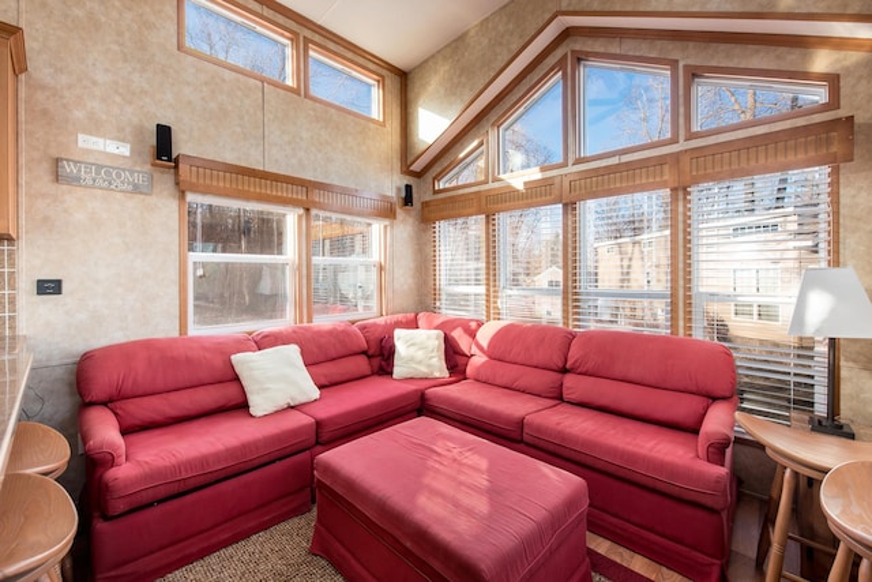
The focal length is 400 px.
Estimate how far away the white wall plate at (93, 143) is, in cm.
259.4
